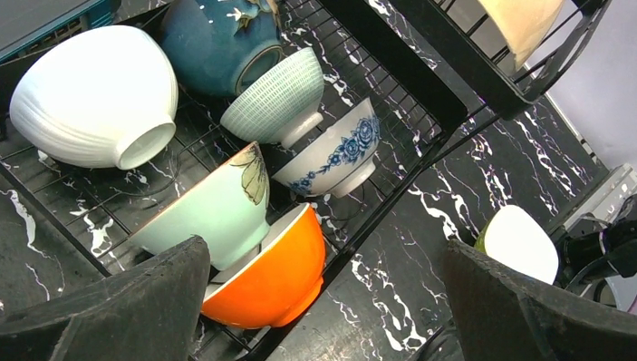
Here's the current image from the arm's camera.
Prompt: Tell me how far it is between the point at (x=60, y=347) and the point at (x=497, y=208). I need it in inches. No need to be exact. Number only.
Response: 21

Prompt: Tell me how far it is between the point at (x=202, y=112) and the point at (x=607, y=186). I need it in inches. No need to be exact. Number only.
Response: 26

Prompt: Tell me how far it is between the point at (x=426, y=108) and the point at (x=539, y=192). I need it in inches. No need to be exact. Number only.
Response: 9

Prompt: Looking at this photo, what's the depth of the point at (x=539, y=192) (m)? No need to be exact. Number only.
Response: 0.58

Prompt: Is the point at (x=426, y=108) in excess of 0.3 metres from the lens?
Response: Yes.

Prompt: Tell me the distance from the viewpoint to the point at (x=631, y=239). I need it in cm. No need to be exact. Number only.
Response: 44

